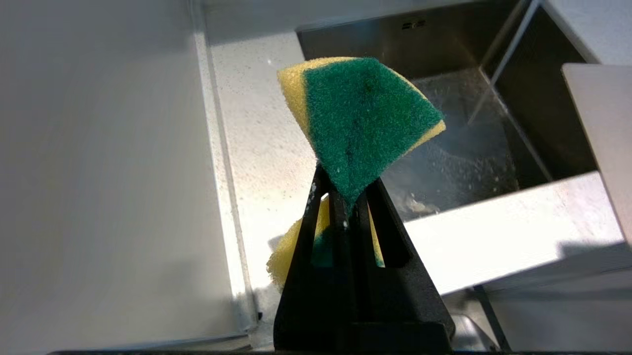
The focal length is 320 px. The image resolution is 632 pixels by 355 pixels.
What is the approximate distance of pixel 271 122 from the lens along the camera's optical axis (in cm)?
49.5

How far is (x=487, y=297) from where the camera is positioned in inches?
42.65

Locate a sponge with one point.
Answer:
[362,123]

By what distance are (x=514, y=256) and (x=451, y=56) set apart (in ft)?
1.716

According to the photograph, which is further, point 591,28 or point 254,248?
point 591,28

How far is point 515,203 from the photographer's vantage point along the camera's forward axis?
1.437ft

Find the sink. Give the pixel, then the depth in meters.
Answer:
[445,158], 0.709 meters

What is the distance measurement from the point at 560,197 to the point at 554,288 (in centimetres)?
48.8

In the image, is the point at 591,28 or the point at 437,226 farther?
the point at 591,28

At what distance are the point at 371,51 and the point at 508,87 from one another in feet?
1.143

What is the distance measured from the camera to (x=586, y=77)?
0.535 meters

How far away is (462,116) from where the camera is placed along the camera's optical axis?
75.6 centimetres

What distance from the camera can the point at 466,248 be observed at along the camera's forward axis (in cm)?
40.8

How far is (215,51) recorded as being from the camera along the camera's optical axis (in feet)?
1.810

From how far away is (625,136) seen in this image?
1.603ft

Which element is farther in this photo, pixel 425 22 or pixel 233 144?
pixel 425 22

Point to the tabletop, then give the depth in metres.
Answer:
(262,148), 0.476 metres

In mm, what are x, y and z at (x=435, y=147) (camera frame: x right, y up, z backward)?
(268, 79, -720)

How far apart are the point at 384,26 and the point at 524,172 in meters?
0.438

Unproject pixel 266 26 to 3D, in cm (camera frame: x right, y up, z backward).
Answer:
(-9.1, 28.6, -58.4)
